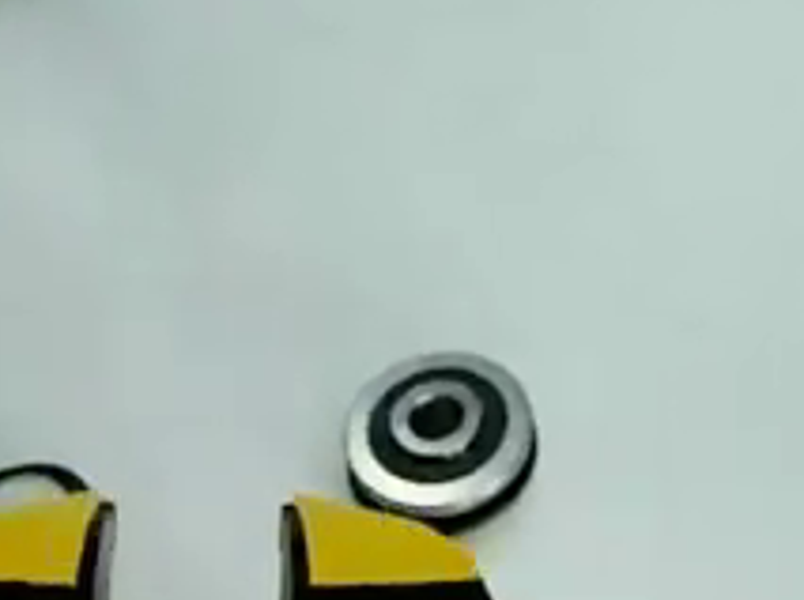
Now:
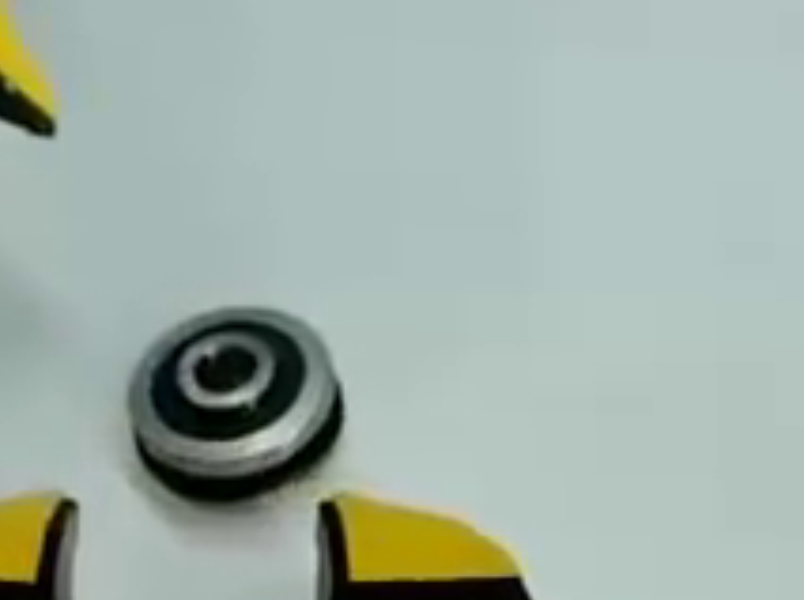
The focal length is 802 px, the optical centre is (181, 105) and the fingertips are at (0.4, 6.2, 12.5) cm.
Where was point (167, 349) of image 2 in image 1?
[378, 395]
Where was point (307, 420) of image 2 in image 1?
[510, 464]
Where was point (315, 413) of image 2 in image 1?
[516, 456]
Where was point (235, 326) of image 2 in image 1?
[441, 373]
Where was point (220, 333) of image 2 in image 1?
[429, 381]
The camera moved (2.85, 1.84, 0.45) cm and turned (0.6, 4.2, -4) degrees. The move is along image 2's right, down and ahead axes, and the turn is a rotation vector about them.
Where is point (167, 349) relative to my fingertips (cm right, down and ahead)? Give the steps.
Match in image 1: (378, 395)
Lens distortion: too large to triangulate
Estimated depth ≈ 16.3 cm
Right of the camera = (x - centre x) × depth / focal length = (167 - 181) × 16.3 / 802 = -0.3 cm
Down from the camera = (y - centre y) × depth / focal length = (349 - 105) × 16.3 / 802 = 5.0 cm
Offset = (right, down, depth) - fingertips = (-0.3, 5.0, 16.3) - (0.4, 6.2, 12.5) = (-0.7, -1.2, 3.8) cm
Between the fingers? no
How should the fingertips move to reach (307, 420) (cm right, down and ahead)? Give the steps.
Match in image 1: (510, 464)
Lens distortion: too large to triangulate
Estimated depth ≈ 14.0 cm
Right of the camera ≈ 2.3 cm
Down from the camera ≈ 5.9 cm
Offset = (right, down, depth) - fingertips = (2.3, 5.9, 14.0) - (0.4, 6.2, 12.5) = (1.9, -0.3, 1.5) cm
Between the fingers? maybe
